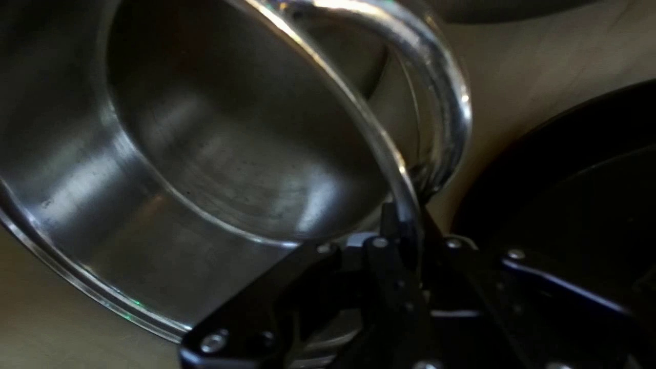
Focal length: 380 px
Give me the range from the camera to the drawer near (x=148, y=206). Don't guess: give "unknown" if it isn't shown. unknown
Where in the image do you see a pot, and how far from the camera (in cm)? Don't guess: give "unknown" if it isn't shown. (x=246, y=118), 24.5 cm
